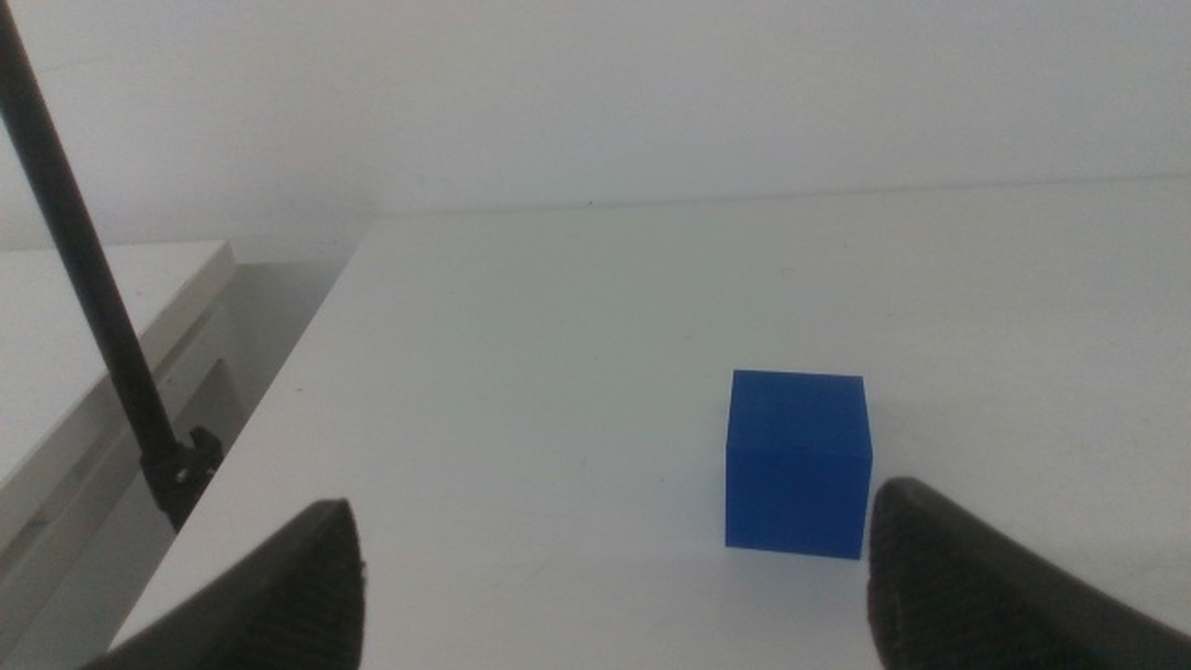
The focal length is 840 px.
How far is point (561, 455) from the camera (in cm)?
39.4
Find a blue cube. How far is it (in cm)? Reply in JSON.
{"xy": [801, 443], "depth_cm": 30.3}
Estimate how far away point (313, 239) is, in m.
0.663
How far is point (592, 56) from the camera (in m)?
0.580
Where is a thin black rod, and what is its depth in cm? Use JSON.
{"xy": [23, 105], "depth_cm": 38.4}
